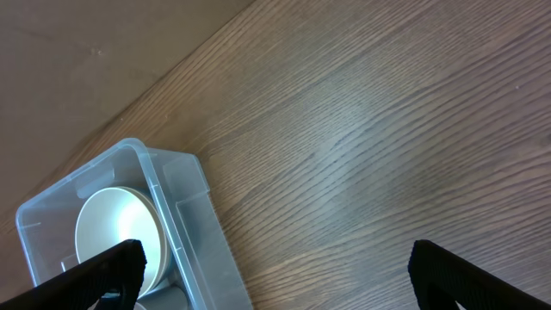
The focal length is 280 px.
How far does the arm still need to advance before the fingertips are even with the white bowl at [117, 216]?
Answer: 0.287 meters more.
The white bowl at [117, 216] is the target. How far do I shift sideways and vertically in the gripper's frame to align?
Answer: You'd move 0.250 meters to the left and 0.203 meters down.
